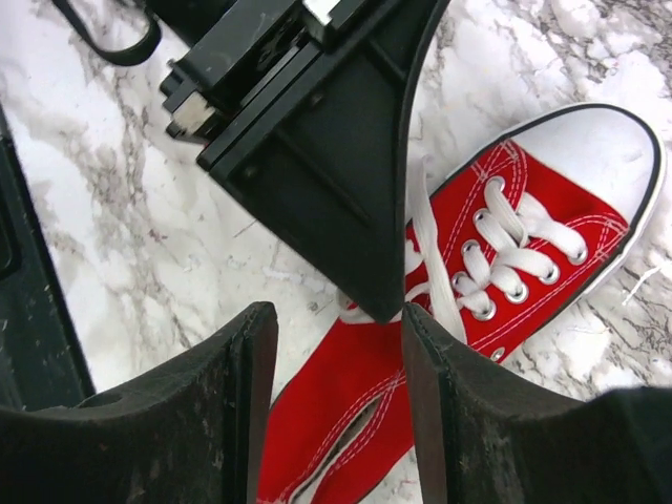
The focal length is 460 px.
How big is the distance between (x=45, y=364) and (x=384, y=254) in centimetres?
26.0

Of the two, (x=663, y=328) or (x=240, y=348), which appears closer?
(x=240, y=348)

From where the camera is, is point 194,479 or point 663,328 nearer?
point 194,479

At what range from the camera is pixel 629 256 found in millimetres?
226

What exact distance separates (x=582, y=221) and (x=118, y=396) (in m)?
0.18

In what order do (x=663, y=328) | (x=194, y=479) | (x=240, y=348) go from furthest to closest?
(x=663, y=328), (x=240, y=348), (x=194, y=479)

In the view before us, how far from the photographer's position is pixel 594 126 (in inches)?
7.90

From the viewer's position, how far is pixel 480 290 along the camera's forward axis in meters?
0.19

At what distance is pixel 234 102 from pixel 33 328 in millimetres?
267

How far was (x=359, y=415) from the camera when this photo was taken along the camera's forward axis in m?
0.20

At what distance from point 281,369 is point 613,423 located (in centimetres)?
23.9

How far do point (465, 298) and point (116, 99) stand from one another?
0.29 m

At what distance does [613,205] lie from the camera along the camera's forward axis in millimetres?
191

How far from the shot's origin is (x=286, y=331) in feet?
0.86

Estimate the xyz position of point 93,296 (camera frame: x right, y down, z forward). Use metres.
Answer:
(-0.158, 0.029, 0.302)

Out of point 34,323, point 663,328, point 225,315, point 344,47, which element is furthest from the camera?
point 34,323

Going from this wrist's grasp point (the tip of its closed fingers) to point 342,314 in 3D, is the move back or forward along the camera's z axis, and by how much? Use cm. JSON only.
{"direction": "forward", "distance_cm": 7.7}

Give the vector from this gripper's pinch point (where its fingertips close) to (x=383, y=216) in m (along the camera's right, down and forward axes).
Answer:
(0.016, -0.032, 0.005)

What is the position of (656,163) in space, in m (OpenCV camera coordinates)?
(0.141, -0.039, 0.193)

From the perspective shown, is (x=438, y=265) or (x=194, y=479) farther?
(x=438, y=265)

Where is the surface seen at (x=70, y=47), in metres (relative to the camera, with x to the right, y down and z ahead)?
(-0.204, -0.157, 0.356)

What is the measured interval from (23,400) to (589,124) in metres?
0.36

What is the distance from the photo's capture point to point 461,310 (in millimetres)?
190

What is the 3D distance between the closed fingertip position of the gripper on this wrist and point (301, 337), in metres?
0.12

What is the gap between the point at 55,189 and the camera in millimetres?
329

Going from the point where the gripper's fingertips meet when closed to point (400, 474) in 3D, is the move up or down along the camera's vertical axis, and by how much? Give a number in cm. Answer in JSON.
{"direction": "down", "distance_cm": 9.4}

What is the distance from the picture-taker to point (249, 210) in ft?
0.46
